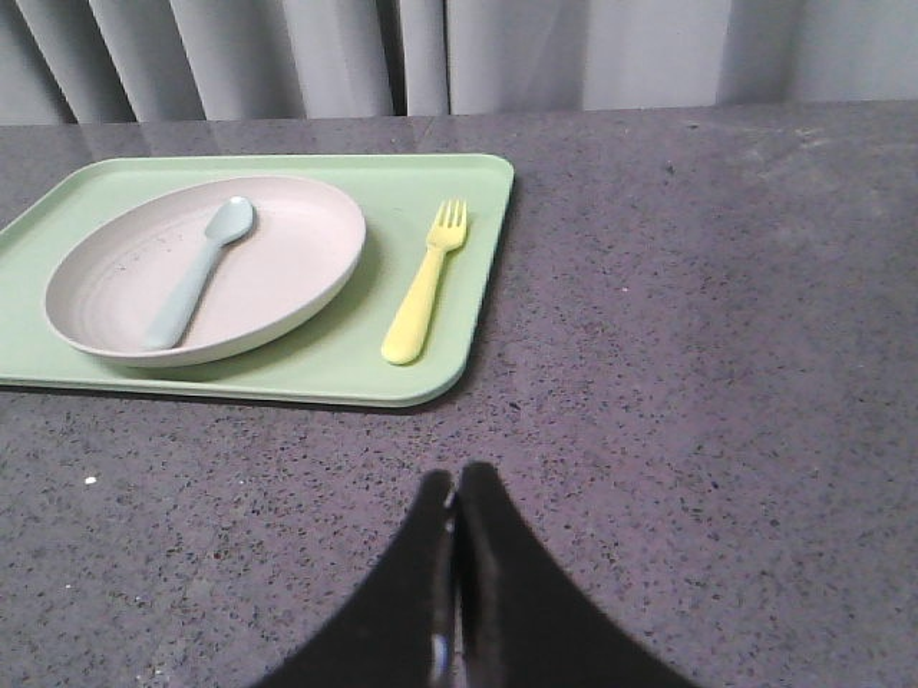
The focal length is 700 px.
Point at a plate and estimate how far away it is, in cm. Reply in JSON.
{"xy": [276, 278], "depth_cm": 45.7}
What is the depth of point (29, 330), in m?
0.45
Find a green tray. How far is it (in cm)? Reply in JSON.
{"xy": [330, 361], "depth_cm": 39.1}
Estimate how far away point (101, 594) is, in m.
0.30
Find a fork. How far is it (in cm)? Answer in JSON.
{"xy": [406, 336], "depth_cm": 39.0}
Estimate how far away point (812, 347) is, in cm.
36.2
